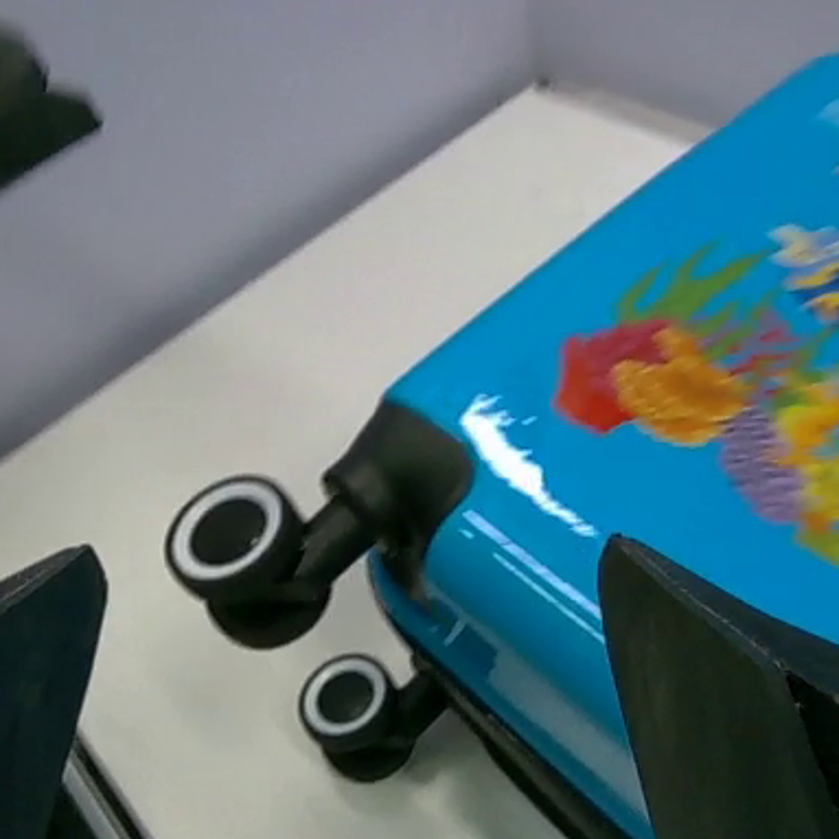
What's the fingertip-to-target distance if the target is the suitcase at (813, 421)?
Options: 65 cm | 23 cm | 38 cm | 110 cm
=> 23 cm
